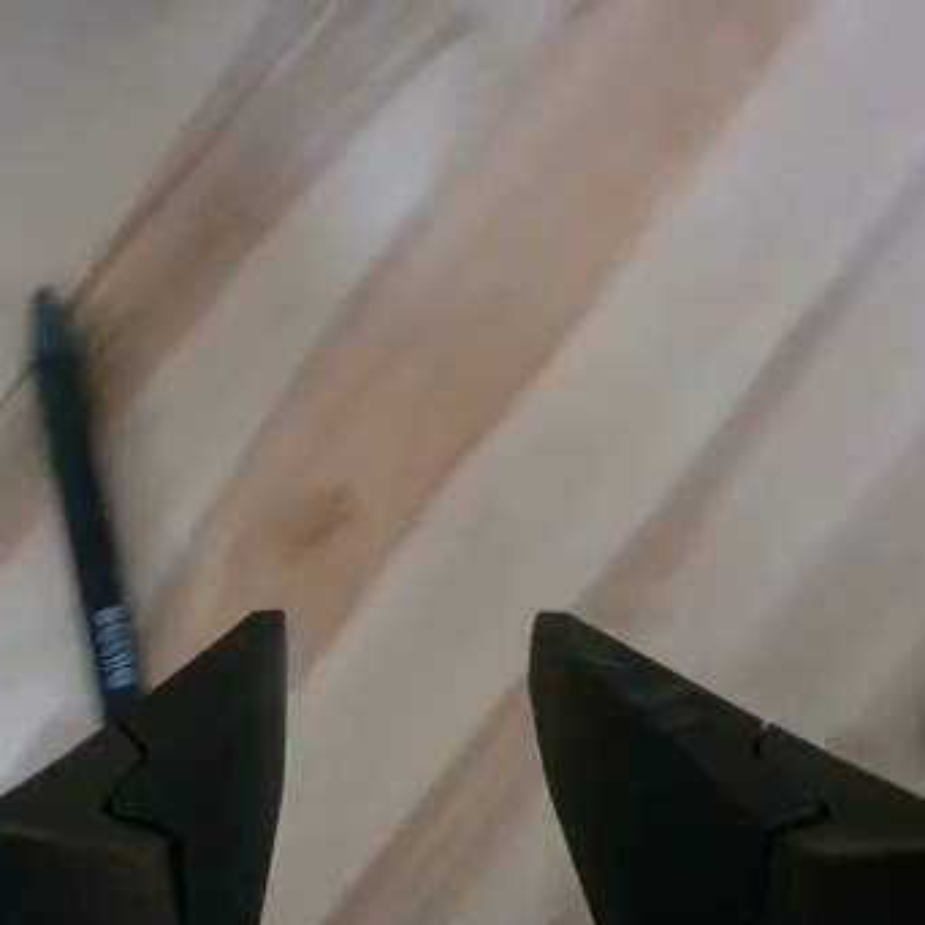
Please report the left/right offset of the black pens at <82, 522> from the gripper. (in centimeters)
Close to 6.0 centimeters to the left.
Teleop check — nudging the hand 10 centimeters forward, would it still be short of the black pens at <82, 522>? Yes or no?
no
